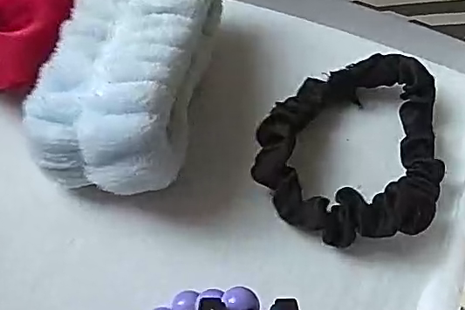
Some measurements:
Scrolling through this picture from its lower end, which of the black scrunchie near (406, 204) or the red bow do you come across first? the black scrunchie
After mirroring the image horizontally, which of the two has the larger x coordinate, the red bow or the black scrunchie? the red bow
If you numbered the black scrunchie and the red bow from left to right, which would get number 1: the red bow or the black scrunchie? the red bow
